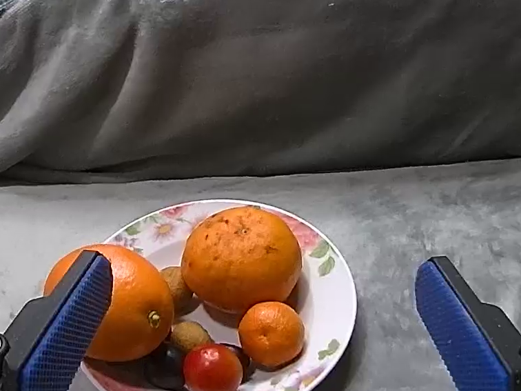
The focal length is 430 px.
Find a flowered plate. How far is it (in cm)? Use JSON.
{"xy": [324, 298], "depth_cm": 25.2}
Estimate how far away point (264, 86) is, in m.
0.36
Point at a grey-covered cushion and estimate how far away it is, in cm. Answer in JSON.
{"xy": [274, 64], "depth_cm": 34.8}
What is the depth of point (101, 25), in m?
0.33
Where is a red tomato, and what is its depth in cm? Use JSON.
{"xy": [213, 369], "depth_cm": 18.5}
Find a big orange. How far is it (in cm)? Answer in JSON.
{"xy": [243, 257], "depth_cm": 23.6}
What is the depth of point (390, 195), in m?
0.36
